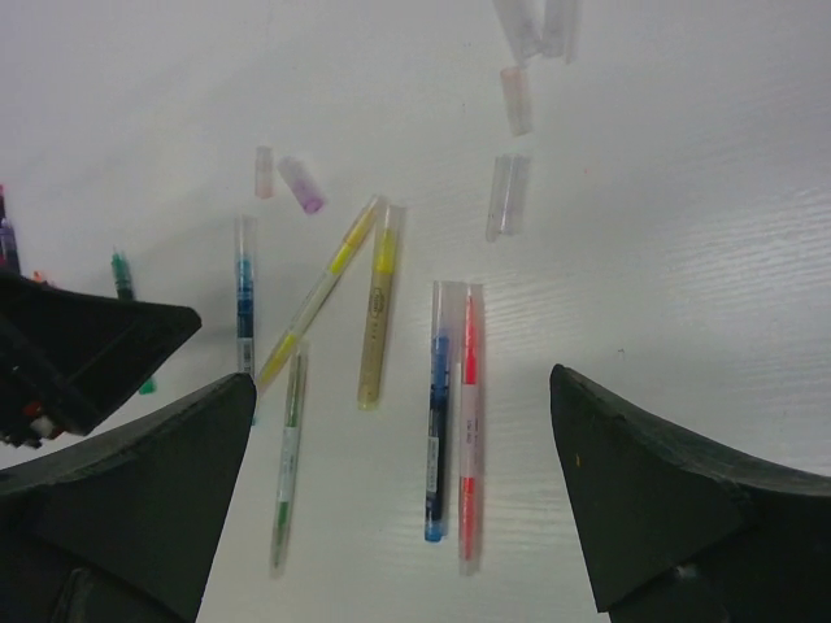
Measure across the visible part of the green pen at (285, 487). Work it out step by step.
Physical span ≈ 15.2 cm
Edges: (276, 573), (301, 341)
Span in pixels = sqrt((301 - 276)^2 + (573 - 341)^2) = 233 px
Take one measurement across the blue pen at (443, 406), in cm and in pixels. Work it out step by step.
Physical span ≈ 13.9 cm
Edges: (439, 540), (448, 282)
Span in pixels = sqrt((448 - 439)^2 + (540 - 282)^2) = 258 px
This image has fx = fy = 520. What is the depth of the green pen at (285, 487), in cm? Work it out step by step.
Distance = focal length * physical span / span in pixels = 520 * 15.2 / 233 = 33.9 cm
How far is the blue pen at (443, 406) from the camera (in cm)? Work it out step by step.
Distance = focal length * physical span / span in pixels = 520 * 13.9 / 258 = 28.0 cm
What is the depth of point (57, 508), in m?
0.07
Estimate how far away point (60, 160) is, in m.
0.45
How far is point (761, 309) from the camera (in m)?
0.21
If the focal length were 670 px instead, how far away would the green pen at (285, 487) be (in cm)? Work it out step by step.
Distance = focal length * physical span / span in pixels = 670 * 15.2 / 233 = 43.7 cm
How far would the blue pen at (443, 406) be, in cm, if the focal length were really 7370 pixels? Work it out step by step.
Distance = focal length * physical span / span in pixels = 7370 * 13.9 / 258 = 397.1 cm
